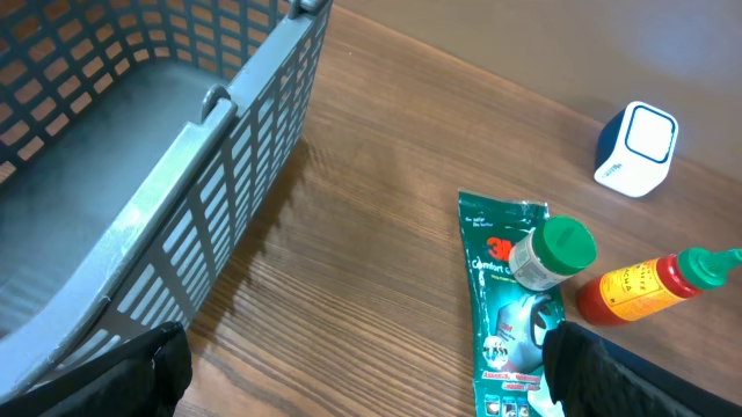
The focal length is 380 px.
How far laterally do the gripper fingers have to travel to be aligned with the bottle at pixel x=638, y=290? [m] 0.290 metres right
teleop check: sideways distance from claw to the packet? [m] 0.172 metres right
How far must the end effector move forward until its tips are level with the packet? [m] about 0.278 metres
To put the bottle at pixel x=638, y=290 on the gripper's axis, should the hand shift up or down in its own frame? down
